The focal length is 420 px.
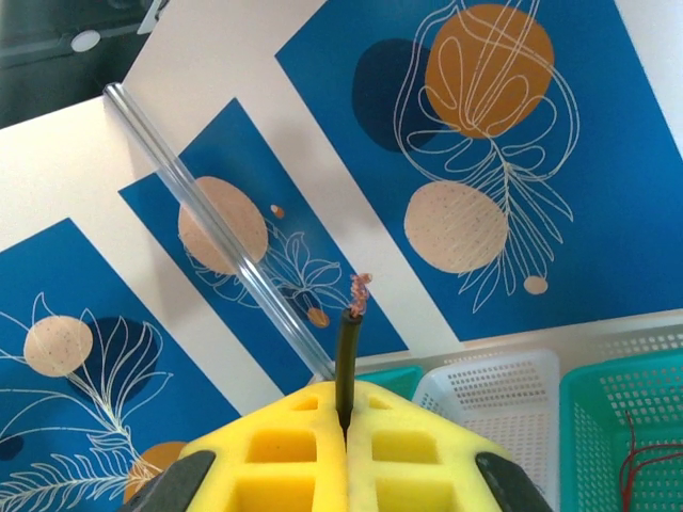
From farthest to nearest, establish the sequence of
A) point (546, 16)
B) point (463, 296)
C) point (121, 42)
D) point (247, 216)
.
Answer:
point (121, 42), point (247, 216), point (463, 296), point (546, 16)

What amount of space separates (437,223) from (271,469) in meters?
0.662

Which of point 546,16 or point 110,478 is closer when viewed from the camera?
point 546,16

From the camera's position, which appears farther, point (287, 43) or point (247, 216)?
point (247, 216)

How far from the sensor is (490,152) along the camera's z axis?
0.587m

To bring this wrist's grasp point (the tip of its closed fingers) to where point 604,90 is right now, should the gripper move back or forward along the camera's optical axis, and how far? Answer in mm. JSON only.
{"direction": "forward", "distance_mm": 388}

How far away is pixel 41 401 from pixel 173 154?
540mm

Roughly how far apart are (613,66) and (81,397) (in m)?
0.916

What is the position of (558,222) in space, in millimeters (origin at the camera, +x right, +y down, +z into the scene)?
(312, -48, 592)

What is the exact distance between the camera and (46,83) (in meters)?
3.370

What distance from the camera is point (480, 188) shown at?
624mm

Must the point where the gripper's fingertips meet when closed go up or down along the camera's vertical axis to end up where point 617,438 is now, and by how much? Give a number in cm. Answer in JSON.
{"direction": "down", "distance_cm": 23.0}

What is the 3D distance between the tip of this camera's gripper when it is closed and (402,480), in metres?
0.036

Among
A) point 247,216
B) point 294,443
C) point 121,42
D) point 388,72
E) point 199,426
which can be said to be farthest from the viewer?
point 121,42

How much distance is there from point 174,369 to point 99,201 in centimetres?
36.7

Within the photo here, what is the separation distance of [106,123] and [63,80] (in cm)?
335.2

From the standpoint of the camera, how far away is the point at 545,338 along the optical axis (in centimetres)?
71.3

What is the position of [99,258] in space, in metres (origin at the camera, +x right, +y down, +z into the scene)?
(-0.460, 0.005, 0.800)

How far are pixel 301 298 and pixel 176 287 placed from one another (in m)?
0.277

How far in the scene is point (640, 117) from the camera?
1.572 ft

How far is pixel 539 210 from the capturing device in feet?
1.961

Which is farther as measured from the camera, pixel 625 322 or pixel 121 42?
pixel 121 42

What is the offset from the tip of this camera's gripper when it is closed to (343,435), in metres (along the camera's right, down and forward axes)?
(-0.001, -0.004, -0.024)

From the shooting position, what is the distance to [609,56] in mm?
463

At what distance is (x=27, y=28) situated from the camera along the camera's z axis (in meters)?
2.859

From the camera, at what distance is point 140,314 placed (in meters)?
0.823

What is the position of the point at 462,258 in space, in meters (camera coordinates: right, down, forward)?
(0.208, 0.004, 0.708)
